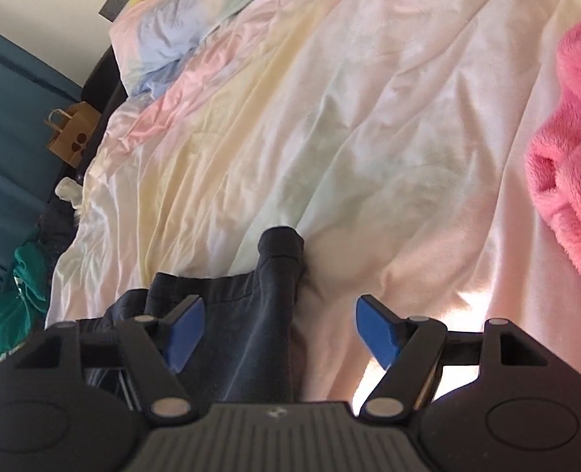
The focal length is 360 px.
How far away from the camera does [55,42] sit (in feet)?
4.519

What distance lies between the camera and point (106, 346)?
83 mm

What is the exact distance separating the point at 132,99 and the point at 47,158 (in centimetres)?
116.0

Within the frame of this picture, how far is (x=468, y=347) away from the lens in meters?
0.086

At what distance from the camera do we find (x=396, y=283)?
201 mm

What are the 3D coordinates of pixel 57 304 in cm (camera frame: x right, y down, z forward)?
(-43.6, 13.5, 58.3)

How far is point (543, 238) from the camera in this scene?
0.147 m

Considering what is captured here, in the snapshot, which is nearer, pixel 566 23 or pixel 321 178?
pixel 566 23

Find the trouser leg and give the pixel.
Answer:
[273, 300]

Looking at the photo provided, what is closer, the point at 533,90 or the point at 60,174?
the point at 533,90

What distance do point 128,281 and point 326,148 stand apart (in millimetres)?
335

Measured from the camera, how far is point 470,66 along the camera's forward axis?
209 millimetres

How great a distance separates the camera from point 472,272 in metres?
0.172

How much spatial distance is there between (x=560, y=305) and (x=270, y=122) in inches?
11.74

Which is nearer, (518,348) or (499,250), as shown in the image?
(518,348)

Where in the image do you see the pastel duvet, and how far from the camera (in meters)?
(371,109), 0.270 meters

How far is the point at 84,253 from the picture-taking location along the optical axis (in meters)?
0.592

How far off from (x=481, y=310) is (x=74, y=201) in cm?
140.9

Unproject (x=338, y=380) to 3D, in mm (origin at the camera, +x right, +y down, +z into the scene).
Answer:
(28, 84, 201)
